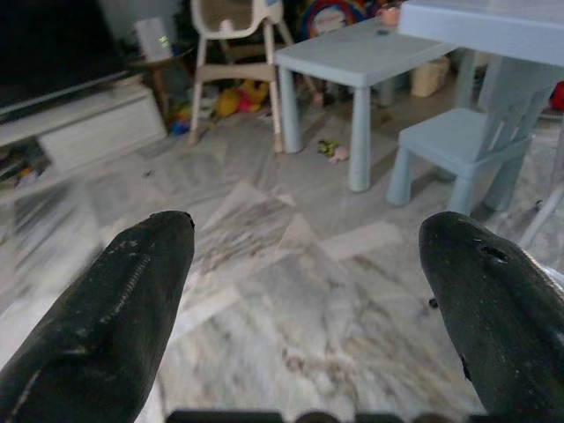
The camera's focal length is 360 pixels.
Okay, point (401, 311) versus point (363, 148): which one's closer to the camera? Tell me briefly. Weighing point (401, 311) against point (363, 148) for camera distance, the nearer is point (401, 311).
Okay, point (452, 146) versus point (391, 380): which one's closer to the camera? Tell me briefly. Weighing point (452, 146) against point (391, 380) for camera distance, the nearer is point (391, 380).
Okay, point (497, 275) versus point (329, 298): which one's closer to the camera? Tell me briefly. Weighing point (497, 275) against point (329, 298) for camera distance, the nearer is point (497, 275).
In this picture, how far from the camera is point (248, 240)? Tell me briefly. Point (248, 240) sits 1271 mm from the camera.
Point (401, 311) from point (452, 146), distance? Tell me briefly. The estimated distance from point (452, 146) to point (401, 311) is 501 mm.
